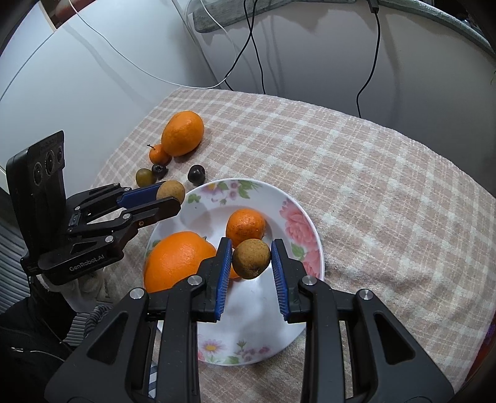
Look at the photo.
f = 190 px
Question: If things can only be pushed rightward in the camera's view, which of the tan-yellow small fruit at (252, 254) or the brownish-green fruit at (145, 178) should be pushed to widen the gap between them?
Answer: The tan-yellow small fruit

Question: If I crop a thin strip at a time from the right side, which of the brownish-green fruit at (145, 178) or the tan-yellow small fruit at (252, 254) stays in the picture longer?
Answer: The brownish-green fruit

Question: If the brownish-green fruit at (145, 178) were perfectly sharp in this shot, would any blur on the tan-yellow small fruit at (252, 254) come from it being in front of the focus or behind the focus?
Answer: In front of the focus

